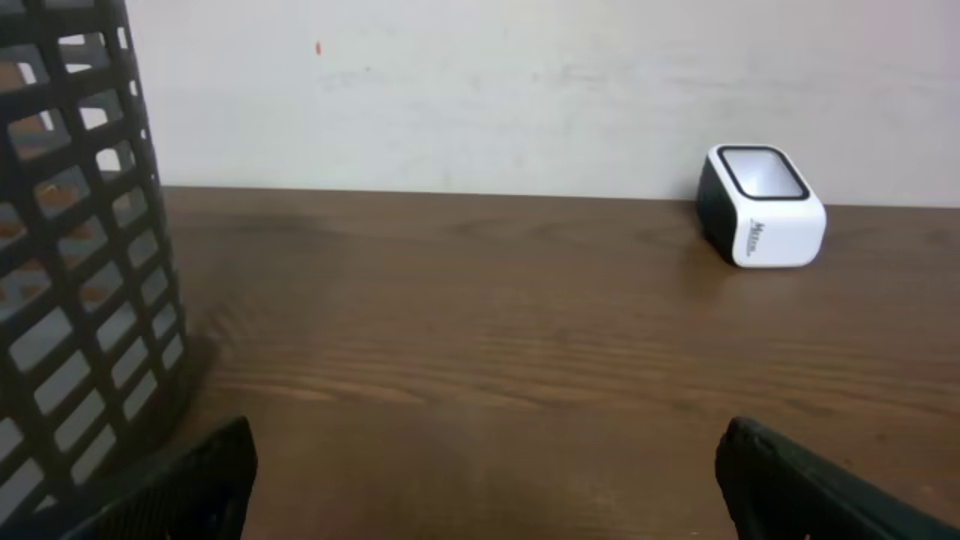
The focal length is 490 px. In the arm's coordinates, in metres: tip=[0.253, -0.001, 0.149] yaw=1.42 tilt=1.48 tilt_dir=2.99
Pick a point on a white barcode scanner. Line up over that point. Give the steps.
White barcode scanner: at (761, 212)
Where the gripper would land: below the image
Offset right in the image: about 0.263 m
Offset up in the image: about 0.346 m
Image right, in the arm's axes = (cos(yaw), sin(yaw)) = (cos(1.42), sin(1.42)) = (0.150, 0.989)
Image up, in the arm's axes = (-sin(yaw), cos(yaw)) = (-0.989, 0.150)
Move = offset right * image right + offset up * image up = 0.263 * (0.150, 0.989) + 0.346 * (-0.989, 0.150) = (-0.303, 0.312) m
New position = tip + move = (0.253, -0.001) + (-0.303, 0.312) = (-0.050, 0.311) m
Distance to move = sqrt((-0.303)^2 + 0.312^2) = 0.435 m
Lined up before moving (within 0.02 m)? 0.435 >= 0.02, so no
